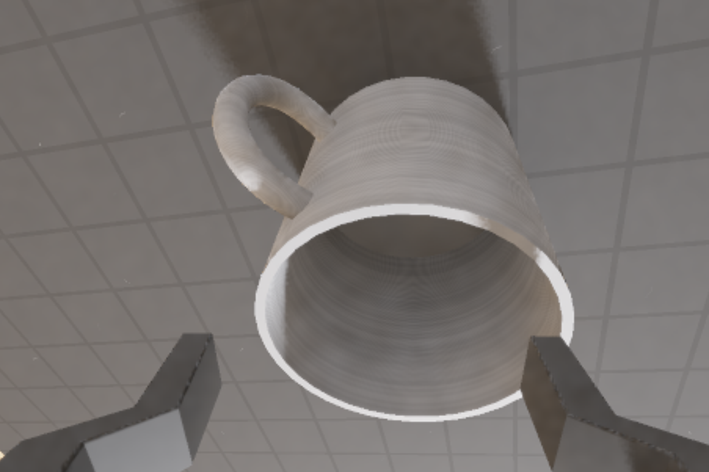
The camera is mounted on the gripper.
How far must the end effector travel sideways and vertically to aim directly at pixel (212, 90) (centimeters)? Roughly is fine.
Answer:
You'd go 7 centimeters to the left and 5 centimeters up.
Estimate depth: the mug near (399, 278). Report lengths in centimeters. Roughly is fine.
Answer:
Close to 22 centimeters.
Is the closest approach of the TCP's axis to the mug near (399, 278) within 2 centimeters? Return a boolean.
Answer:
false
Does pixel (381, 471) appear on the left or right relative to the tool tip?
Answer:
That's right.
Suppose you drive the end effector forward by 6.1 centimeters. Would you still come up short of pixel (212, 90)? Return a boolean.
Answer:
true
